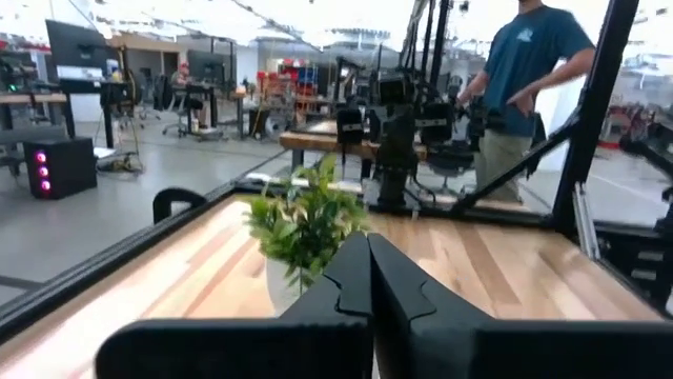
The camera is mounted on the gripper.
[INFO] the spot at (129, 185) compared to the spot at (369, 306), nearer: spot at (369, 306)
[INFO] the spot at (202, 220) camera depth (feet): 2.1
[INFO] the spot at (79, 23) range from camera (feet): 12.1
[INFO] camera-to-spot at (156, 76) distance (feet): 14.5
